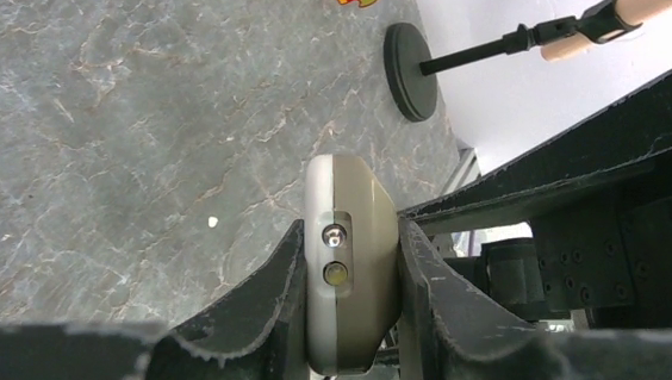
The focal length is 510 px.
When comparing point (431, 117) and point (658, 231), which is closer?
point (658, 231)

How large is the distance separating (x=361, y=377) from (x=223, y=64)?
0.27m

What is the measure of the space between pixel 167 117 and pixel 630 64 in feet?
1.96

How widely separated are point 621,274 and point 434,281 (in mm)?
98

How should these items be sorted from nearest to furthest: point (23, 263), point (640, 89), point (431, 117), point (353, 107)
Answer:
point (640, 89), point (23, 263), point (353, 107), point (431, 117)

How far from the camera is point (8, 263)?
0.21m

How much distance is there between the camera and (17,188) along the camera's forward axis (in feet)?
0.71

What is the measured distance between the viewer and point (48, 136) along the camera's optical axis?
0.755ft

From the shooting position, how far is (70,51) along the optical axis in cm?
24.3

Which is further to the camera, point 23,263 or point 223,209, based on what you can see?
point 223,209

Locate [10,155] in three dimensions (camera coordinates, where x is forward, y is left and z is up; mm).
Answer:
(215, 133, 14)

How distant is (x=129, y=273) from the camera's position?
0.26 meters

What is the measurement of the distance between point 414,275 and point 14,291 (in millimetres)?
181

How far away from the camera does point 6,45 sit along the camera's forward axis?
21.8 centimetres

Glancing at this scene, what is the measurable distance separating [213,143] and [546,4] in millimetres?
525

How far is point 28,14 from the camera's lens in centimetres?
22.7

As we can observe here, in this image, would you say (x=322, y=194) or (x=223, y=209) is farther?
(x=223, y=209)

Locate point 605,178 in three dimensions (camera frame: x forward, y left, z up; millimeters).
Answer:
(147, -80, 4)

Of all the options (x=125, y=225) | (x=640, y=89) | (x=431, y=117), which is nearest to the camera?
(x=640, y=89)

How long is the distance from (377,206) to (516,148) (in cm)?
69.1

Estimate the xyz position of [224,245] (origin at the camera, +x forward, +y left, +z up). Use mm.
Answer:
(312, 66, -33)

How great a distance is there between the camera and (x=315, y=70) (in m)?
0.42

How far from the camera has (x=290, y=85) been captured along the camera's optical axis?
390 mm
